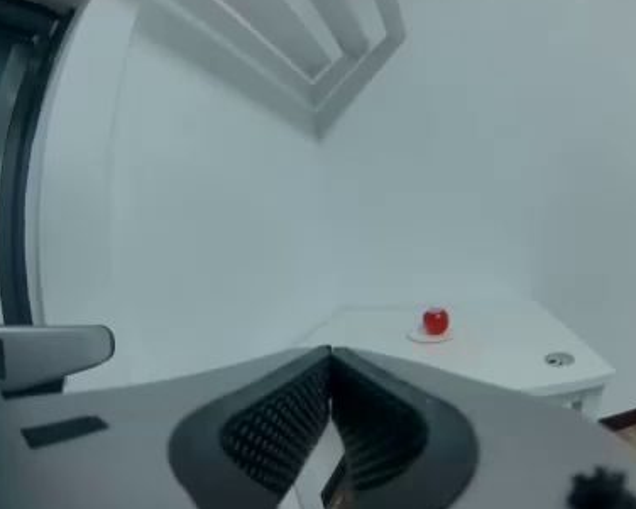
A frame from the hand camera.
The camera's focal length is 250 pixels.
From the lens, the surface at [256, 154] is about 0.788 m away.
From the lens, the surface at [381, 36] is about 0.995 m away.
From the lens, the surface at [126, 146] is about 0.418 m away.
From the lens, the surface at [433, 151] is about 0.948 m away.
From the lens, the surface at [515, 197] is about 0.812 m away.
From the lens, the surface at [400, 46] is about 0.960 m away.
